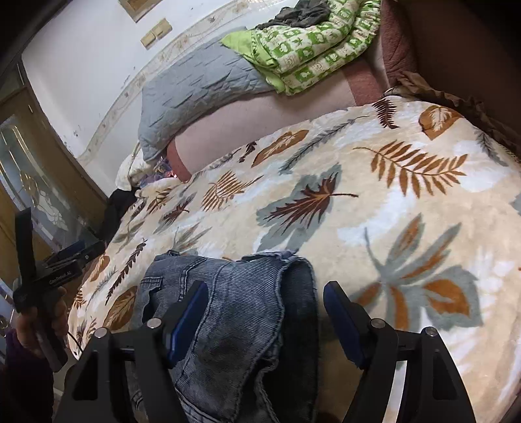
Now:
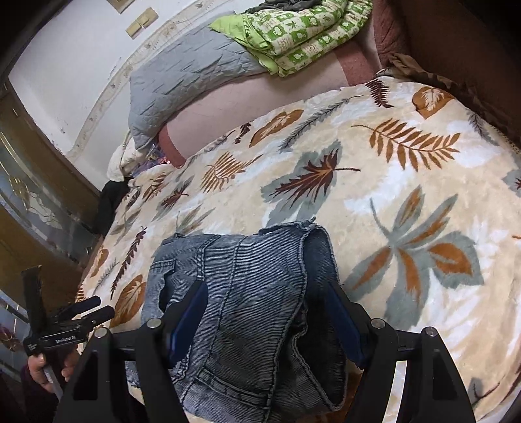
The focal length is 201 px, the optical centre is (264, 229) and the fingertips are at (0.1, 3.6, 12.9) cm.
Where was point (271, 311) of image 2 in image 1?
[244, 341]
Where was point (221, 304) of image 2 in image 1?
[197, 327]
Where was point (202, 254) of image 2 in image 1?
[185, 276]
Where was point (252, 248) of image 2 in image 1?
[231, 275]
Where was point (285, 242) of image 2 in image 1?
[264, 273]
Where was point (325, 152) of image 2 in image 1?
[324, 176]
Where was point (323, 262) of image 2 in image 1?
[303, 296]
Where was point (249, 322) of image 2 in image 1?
[222, 349]
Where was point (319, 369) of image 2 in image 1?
[285, 405]
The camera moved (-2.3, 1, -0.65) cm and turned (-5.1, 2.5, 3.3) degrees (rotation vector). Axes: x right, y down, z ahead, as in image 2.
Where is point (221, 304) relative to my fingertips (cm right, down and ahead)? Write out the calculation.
Same point in image 1: (197, 327)
Lens distortion: too large to triangulate
Estimated depth ≈ 16.6 cm
Right of the camera ≈ -3.8 cm
Down from the camera ≈ 6.6 cm
From the fingertips = (right, down, depth) - fingertips = (-3.8, 6.6, 16.6) - (0.1, 3.6, 12.9) = (-3.9, 3.0, 3.7) cm
Between the fingers? no
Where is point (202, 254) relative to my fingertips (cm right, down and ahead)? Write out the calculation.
Same point in image 1: (185, 276)
Lens distortion: too large to triangulate
Estimated depth ≈ 19.7 cm
Right of the camera ≈ -6.3 cm
Down from the camera ≈ 2.6 cm
From the fingertips = (right, down, depth) - fingertips = (-6.3, 2.6, 19.7) - (0.1, 3.6, 12.9) = (-6.4, -1.0, 6.8) cm
Between the fingers? no
